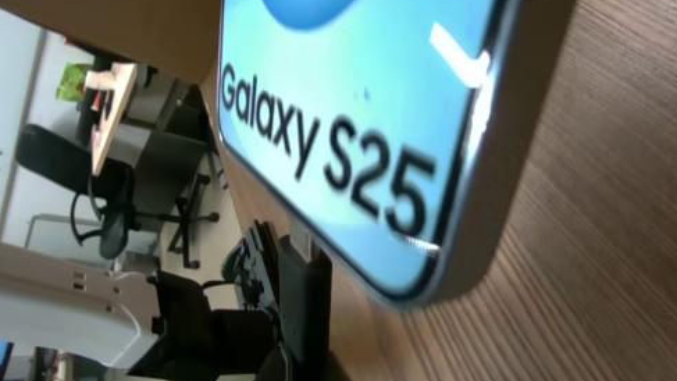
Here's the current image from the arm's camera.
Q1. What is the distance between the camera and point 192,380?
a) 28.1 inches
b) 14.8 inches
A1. b

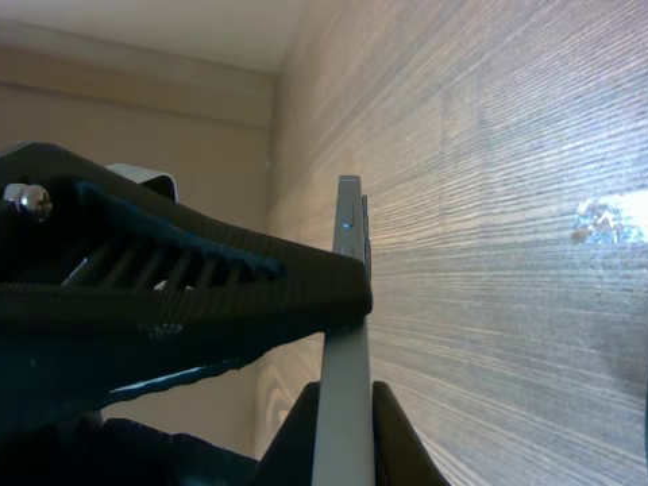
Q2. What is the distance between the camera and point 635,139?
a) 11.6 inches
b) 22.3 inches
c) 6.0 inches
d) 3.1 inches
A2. c

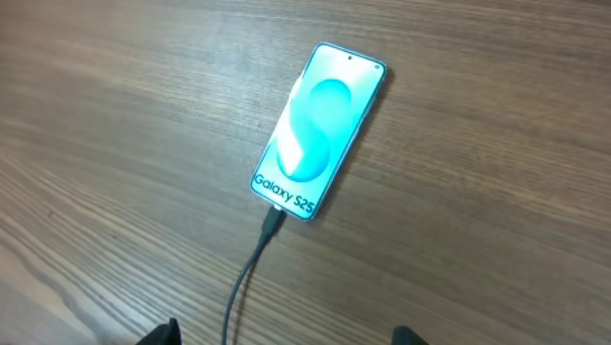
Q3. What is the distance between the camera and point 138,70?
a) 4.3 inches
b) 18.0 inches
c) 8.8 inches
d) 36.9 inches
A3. b

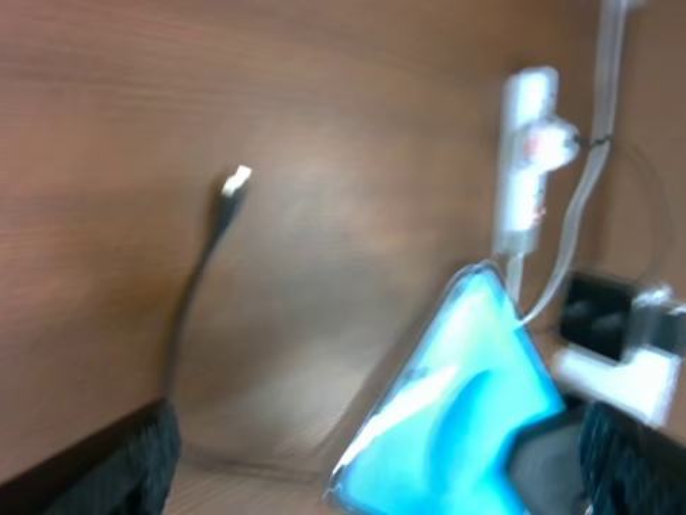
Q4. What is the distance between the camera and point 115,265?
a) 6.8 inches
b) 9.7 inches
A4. b

